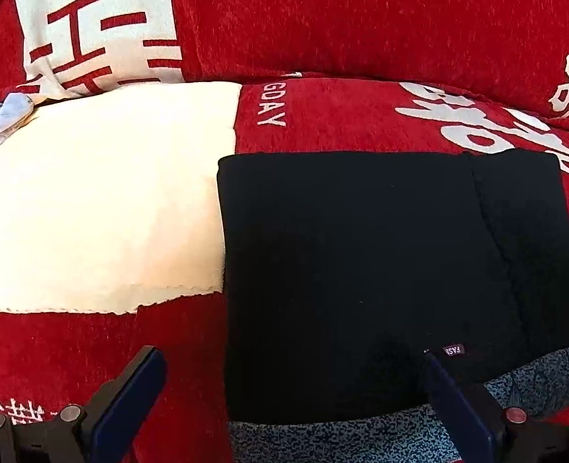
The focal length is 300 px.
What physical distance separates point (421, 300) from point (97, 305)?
23.8 centimetres

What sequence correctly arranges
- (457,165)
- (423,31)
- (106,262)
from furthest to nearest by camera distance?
(423,31) > (106,262) > (457,165)

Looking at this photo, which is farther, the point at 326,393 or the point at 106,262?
the point at 106,262

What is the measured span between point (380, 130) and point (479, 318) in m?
0.250

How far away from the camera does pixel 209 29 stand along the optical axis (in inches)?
14.49

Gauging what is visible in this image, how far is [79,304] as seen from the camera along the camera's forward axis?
211 millimetres

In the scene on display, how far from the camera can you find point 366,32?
1.140 feet

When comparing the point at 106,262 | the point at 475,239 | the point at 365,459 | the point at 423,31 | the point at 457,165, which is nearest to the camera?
the point at 365,459

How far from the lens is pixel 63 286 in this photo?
21.7cm

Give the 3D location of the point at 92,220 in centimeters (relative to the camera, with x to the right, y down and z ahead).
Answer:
(-19.0, -1.5, 25.9)

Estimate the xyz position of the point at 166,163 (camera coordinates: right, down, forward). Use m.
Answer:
(-0.124, -0.074, 0.300)

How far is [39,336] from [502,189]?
378mm

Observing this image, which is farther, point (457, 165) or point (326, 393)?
point (457, 165)

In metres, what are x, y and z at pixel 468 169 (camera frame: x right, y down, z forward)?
(0.126, -0.046, 0.181)

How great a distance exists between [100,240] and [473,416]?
0.963 ft

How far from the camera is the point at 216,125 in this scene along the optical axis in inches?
13.36

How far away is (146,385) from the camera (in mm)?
87

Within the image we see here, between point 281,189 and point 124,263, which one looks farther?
point 124,263

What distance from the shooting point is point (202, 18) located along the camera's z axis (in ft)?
1.167

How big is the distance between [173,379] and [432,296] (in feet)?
0.568

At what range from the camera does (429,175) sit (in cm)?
18.1

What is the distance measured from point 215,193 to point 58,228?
0.566ft

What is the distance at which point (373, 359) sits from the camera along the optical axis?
12.6cm
